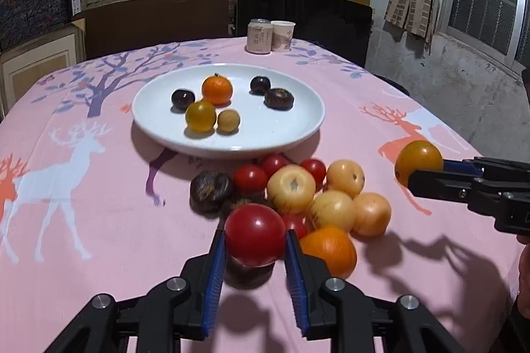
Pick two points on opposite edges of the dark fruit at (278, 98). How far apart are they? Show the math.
Actual span ≈ 4.2 cm
Endpoints: (265, 96), (293, 101)
Apparent span = √((293 - 265)² + (101 - 96)²) = 28 px
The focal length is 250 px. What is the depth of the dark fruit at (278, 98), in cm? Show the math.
Depth = focal length × actual span / apparent span = 250 × 4.2 / 28 = 37.5 cm
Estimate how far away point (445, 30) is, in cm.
103.1
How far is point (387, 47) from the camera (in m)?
1.45
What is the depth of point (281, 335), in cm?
14.2
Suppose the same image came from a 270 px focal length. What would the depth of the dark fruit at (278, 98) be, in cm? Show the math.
Depth = focal length × actual span / apparent span = 270 × 4.2 / 28 = 40.5 cm
